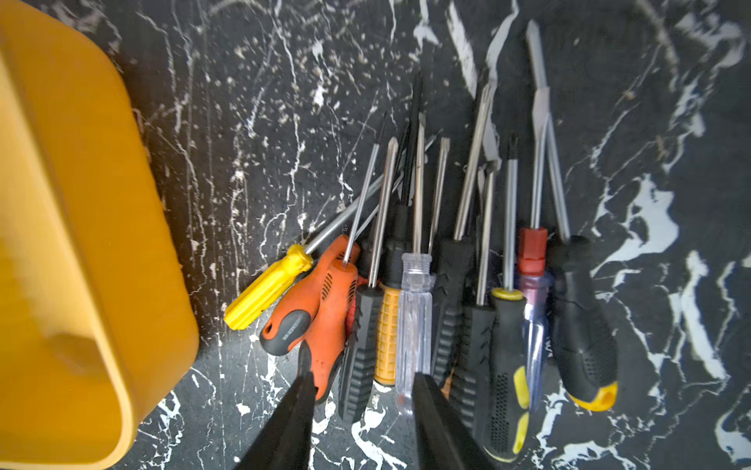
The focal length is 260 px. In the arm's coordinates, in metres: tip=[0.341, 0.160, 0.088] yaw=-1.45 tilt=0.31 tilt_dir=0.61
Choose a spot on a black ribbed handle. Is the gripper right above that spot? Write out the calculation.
Black ribbed handle: at (360, 345)
Going straight down, the gripper lands at: (379, 322)
Error right in the image ≈ -0.010 m
Error up in the image ≈ -0.011 m
Image right, in the arm's axes = (cos(yaw), sin(yaw)) = (cos(-1.45), sin(-1.45)) = (0.121, -0.993)
Image up, in the arm's axes = (-sin(yaw), cos(yaw)) = (0.993, 0.121)
Move = error right × image right + error up × image up = -0.010 × (0.121, -0.993) + (-0.011) × (0.993, 0.121) = (-0.012, 0.009) m
Target = tip + move = (0.341, 0.160) + (-0.012, 0.009) = (0.329, 0.169) m
Distance to move = √((-0.012)² + 0.009²) = 0.015 m
Lined up (within 0.02 m)? 0.015 < 0.02, so yes
